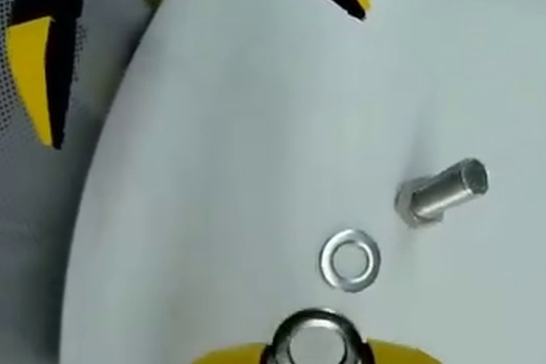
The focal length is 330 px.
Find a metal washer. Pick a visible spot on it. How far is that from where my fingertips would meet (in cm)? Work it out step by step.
Where the fingertips would meet: at (312, 350), depth ≈ 12.5 cm
Metal washer: at (351, 238), depth ≈ 19.0 cm
Forward = object depth - fingertip depth = 19.0 - 12.5 = 6.5 cm
Right of the fingertips ≈ 2.4 cm
Down from the fingertips ≈ -3.9 cm
Total distance = sqrt(forward^2 + right^2 + down^2) = sqrt(6.5^2 + 2.4^2 + (-3.9)^2) = 8.0 cm
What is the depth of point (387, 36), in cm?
22.3
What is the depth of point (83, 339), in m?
0.164
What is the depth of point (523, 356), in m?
0.184
